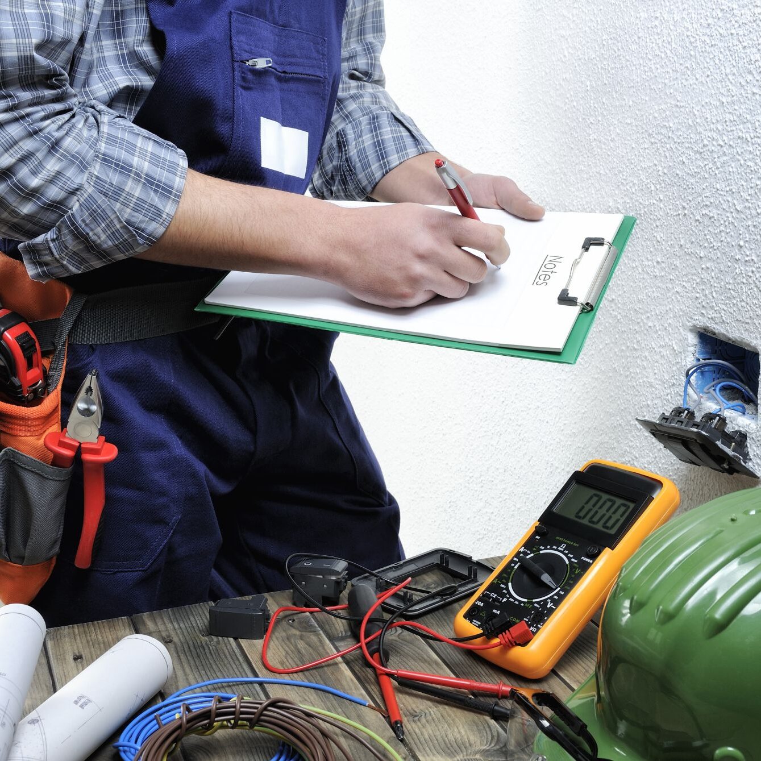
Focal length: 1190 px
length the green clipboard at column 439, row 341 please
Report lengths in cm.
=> 28.5cm
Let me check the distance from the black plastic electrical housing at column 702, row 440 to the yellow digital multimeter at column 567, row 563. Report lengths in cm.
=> 15.2cm
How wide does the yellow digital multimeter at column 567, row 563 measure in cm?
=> 7.4cm
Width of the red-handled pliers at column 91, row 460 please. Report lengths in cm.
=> 4.9cm
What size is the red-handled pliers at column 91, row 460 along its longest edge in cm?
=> 15.2cm
